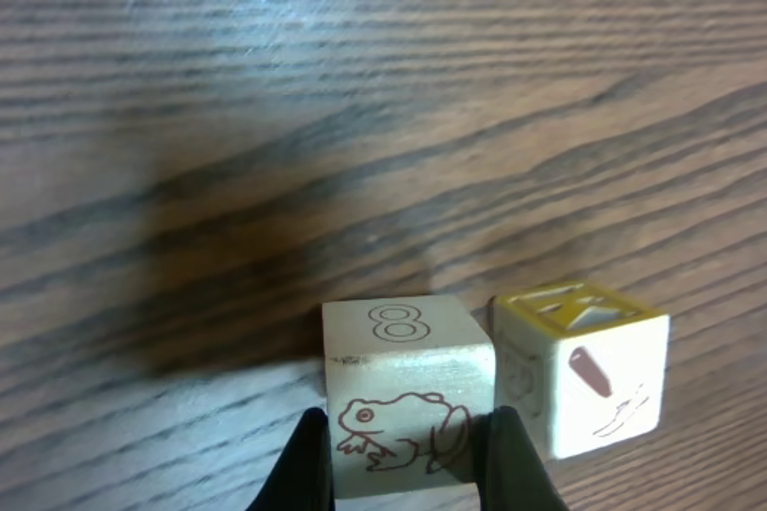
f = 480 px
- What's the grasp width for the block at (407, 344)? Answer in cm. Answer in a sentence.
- The block at (407, 344) has a width of 3.0 cm.
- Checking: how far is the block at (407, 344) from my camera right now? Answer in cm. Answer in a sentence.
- The block at (407, 344) lies at roughly 9.0 cm from the camera.
